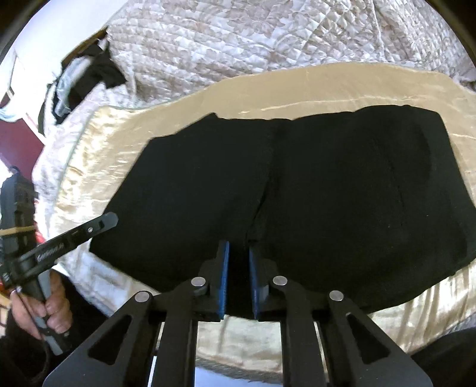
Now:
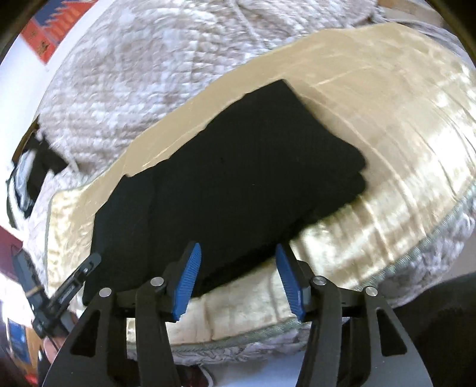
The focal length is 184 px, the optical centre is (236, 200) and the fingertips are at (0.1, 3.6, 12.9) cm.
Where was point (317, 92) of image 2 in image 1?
[453, 143]
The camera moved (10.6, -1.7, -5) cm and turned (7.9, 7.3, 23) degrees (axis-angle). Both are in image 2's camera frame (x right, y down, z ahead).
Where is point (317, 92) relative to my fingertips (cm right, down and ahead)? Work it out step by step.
Same point in image 1: (453, 143)
Lens distortion: too large to triangulate
Depth by eye ≈ 19.3 cm
Right of the camera ≈ 10.6 cm
Down from the camera ≈ -14.2 cm
Offset = (right, down, depth) - fingertips = (10.6, -14.2, 19.3) - (0.1, 3.6, 12.9) = (10.5, -17.8, 6.4) cm
Between the fingers? no
